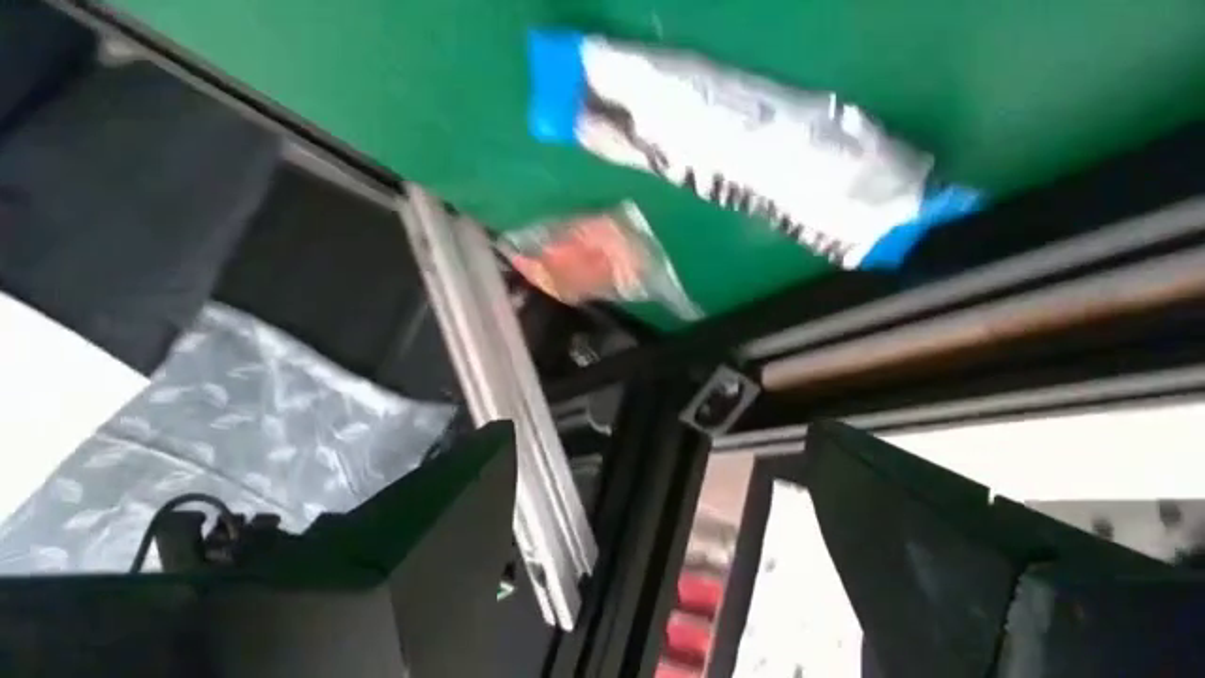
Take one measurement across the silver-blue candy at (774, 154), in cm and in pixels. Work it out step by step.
Actual size ≈ 10.3 cm
Endpoints: (528, 51), (938, 223)
Apparent size = √((938 - 528)² + (223 - 51)²) = 445 px
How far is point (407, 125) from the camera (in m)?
0.180
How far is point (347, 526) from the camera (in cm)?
6.7
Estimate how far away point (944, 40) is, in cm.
11.0
